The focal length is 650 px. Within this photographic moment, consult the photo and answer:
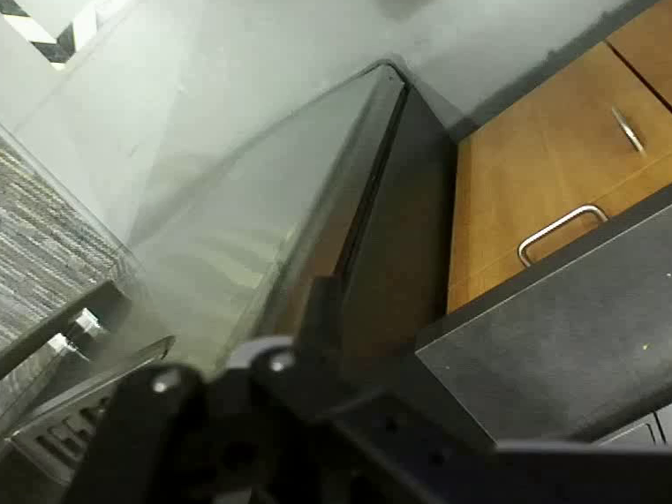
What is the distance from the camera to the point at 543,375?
66.7 cm

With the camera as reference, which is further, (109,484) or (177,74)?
(177,74)

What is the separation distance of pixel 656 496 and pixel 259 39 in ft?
4.913

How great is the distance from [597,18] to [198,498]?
1.406 meters

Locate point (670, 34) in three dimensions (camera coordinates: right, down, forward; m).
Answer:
(0.532, -0.346, 0.976)

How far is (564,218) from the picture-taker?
2.280ft

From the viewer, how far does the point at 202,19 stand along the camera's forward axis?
4.867ft

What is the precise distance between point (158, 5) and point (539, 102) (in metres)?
0.881

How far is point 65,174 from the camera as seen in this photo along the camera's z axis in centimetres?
175.7

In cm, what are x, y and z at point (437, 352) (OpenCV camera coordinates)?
(10.8, 10.6, 67.9)

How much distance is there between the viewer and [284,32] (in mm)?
1452

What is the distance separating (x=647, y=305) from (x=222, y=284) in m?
0.432

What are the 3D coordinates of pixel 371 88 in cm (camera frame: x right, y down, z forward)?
(6.7, -30.3, 119.3)

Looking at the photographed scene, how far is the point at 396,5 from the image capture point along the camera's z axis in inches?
53.95

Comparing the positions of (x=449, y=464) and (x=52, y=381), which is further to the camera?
(x=52, y=381)

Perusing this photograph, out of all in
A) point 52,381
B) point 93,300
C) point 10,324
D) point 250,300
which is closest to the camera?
point 250,300

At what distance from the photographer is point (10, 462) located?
692 mm

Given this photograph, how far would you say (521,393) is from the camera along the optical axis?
684 mm

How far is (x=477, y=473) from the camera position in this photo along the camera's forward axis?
81 millimetres

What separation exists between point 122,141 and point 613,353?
54.02 inches

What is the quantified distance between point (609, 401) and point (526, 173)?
1.316 feet

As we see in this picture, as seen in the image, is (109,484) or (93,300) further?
(93,300)

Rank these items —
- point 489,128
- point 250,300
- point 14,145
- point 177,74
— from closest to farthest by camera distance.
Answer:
point 250,300 → point 489,128 → point 177,74 → point 14,145
